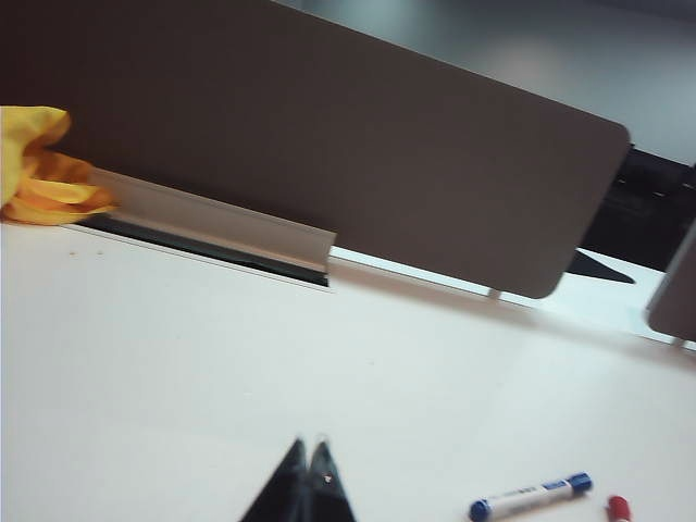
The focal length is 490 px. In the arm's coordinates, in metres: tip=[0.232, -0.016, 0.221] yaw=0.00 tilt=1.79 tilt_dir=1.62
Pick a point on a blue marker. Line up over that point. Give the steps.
Blue marker: at (529, 496)
Spot straight below the gripper: below the image
Gap right in the image ≈ 0.205 m
Gap up in the image ≈ 0.259 m
Image right, in the arm's axes = (cos(yaw), sin(yaw)) = (cos(0.00), sin(0.00)) = (1.000, 0.000)
Image up, in the arm's axes = (-sin(yaw), cos(yaw)) = (0.000, 1.000)
Move = gap right × image right + gap up × image up = 0.205 × (1.000, 0.000) + 0.259 × (0.000, 1.000) = (0.205, 0.259) m
Target = tip + move = (0.232, -0.016) + (0.205, 0.259) = (0.437, 0.243) m
Distance to move = √(0.205² + 0.259²) = 0.330 m
Lined up before moving (within 0.02 m)? 0.330 ≥ 0.02, so no
